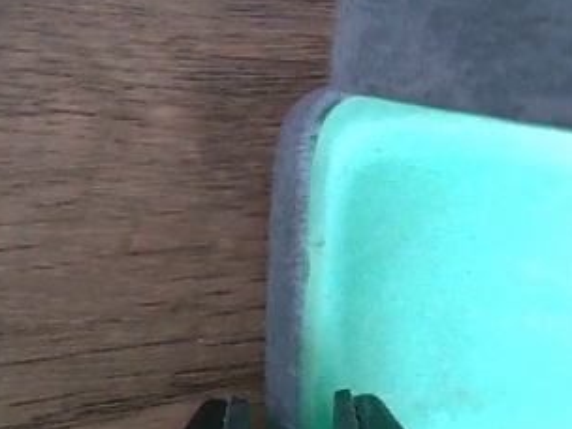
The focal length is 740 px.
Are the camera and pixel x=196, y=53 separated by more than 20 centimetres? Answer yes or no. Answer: no
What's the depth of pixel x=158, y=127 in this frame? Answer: 10 centimetres
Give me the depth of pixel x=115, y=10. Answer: 9 centimetres
